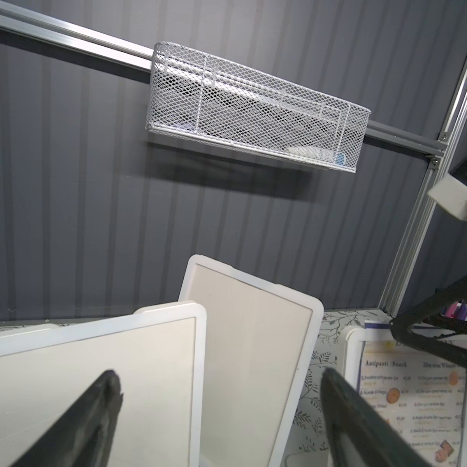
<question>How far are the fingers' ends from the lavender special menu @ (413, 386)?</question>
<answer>260 millimetres</answer>
